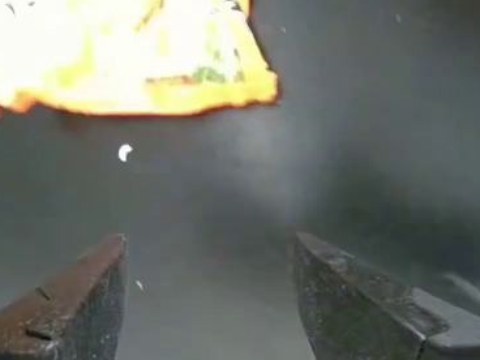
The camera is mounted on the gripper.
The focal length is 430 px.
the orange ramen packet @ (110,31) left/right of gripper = left
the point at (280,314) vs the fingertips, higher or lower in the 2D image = lower
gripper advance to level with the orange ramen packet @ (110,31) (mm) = 78
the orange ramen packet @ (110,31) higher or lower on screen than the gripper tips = higher
